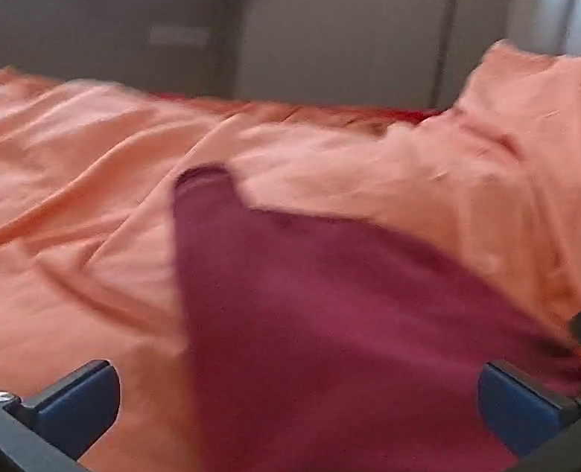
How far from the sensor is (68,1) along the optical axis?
2.033 metres

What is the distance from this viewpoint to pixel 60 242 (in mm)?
393

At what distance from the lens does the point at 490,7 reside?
75.93 inches

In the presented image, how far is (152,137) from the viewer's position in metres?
0.600

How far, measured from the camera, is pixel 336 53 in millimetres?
1883

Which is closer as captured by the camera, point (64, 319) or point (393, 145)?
point (64, 319)

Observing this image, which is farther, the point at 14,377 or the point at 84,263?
the point at 84,263

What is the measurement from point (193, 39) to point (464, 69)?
1.119m

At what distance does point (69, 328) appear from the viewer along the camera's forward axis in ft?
0.857

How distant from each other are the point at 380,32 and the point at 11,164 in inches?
64.33

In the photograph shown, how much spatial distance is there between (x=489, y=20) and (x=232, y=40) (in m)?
0.979

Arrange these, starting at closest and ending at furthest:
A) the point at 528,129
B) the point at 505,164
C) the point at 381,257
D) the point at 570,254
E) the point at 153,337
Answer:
1. the point at 153,337
2. the point at 381,257
3. the point at 570,254
4. the point at 505,164
5. the point at 528,129

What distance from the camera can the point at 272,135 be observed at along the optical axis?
0.700 metres

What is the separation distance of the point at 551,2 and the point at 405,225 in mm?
1312

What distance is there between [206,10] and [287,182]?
195.2 centimetres

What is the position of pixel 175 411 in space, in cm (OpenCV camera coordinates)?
(-4.8, 7.3, 22.4)

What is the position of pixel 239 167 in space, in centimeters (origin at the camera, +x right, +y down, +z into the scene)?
(-5.3, -7.1, 57.5)

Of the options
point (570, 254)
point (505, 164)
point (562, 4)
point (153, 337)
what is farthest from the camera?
point (562, 4)

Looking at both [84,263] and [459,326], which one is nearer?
[459,326]

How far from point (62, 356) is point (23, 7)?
2.248m

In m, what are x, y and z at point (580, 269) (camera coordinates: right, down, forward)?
(0.246, 0.029, 0.431)

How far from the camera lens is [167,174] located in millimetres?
544

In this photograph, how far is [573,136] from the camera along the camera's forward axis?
0.624 meters
